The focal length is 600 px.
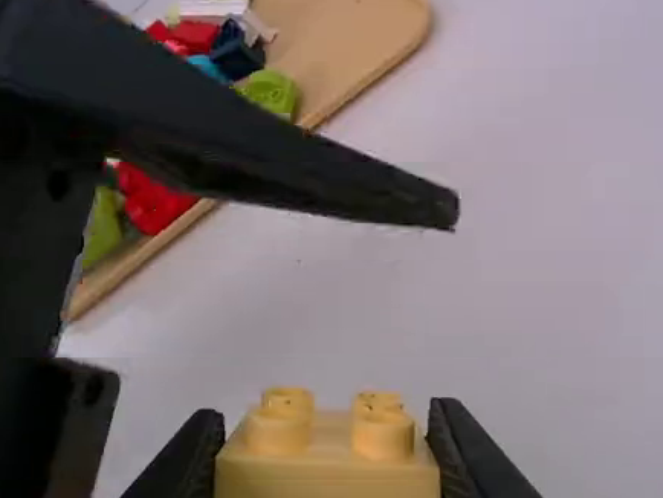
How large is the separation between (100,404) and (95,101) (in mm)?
79

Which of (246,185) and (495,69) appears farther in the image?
(495,69)

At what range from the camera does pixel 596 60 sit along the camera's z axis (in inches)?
13.07

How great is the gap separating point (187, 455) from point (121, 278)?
396 mm

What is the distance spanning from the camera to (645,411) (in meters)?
0.240

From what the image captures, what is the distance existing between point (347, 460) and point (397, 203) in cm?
4.1

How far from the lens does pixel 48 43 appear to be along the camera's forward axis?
0.092 m

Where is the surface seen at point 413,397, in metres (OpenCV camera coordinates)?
(0.039, 0.071, 0.292)

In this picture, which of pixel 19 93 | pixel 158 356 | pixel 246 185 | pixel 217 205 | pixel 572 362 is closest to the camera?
pixel 19 93

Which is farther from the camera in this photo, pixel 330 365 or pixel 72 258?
pixel 330 365

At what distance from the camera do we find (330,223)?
0.373 metres

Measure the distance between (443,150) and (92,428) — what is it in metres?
0.268

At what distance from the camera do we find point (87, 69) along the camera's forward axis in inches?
3.66

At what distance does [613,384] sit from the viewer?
9.88 inches

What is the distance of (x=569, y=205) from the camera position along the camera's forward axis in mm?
299

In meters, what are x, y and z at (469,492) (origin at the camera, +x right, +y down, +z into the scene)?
(0.016, 0.027, 0.069)

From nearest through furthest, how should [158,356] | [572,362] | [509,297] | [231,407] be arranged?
[572,362], [509,297], [231,407], [158,356]

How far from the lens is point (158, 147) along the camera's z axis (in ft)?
0.350

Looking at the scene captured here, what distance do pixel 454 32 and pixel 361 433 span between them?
1.196 feet

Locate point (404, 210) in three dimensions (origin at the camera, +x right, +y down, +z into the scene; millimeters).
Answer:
(12, -7, 102)

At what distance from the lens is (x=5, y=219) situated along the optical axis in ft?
0.347

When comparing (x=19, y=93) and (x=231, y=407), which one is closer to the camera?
(x=19, y=93)

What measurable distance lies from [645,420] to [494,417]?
60 mm
